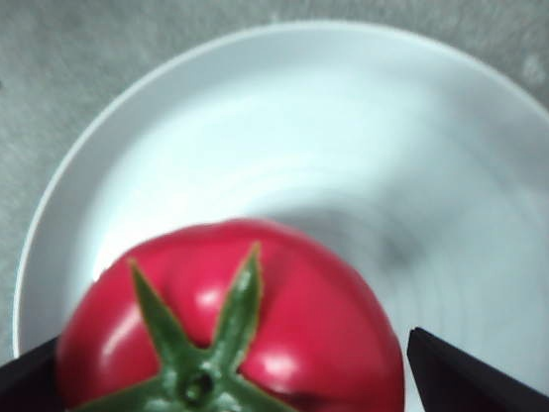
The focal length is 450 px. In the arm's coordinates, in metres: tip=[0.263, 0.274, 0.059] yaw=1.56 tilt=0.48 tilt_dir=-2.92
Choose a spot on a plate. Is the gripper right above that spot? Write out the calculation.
Plate: at (371, 138)
Where the gripper would land: (247, 343)
Error right in the image: about 0.038 m
Error up in the image: about 0.065 m
Image right, in the arm's axes = (cos(yaw), sin(yaw)) = (cos(1.56), sin(1.56)) = (0.011, 1.000)
Image up, in the arm's axes = (-sin(yaw), cos(yaw)) = (-1.000, 0.011)
Move = error right * image right + error up * image up = 0.038 * (0.011, 1.000) + 0.065 * (-1.000, 0.011) = (-0.065, 0.039) m
Target = tip + move = (0.263, 0.274) + (-0.065, 0.039) = (0.198, 0.313) m
Length of the move = sqrt((-0.065)^2 + 0.039^2) = 0.076 m
Lined up (within 0.02 m)? 0.076 >= 0.02, so no
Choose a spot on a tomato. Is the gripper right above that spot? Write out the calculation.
Tomato: at (320, 352)
Where the gripper would land: (247, 343)
Error right in the image: about 0.018 m
Error up in the image: about 0.004 m
Image right, in the arm's axes = (cos(yaw), sin(yaw)) = (cos(1.56), sin(1.56)) = (0.011, 1.000)
Image up, in the arm's axes = (-sin(yaw), cos(yaw)) = (-1.000, 0.011)
Move = error right * image right + error up * image up = 0.018 * (0.011, 1.000) + 0.004 * (-1.000, 0.011) = (-0.004, 0.018) m
Target = tip + move = (0.263, 0.274) + (-0.004, 0.018) = (0.259, 0.292) m
Length of the move = sqrt((-0.004)^2 + 0.018^2) = 0.018 m
Lined up (within 0.02 m)? 0.018 < 0.02, so yes
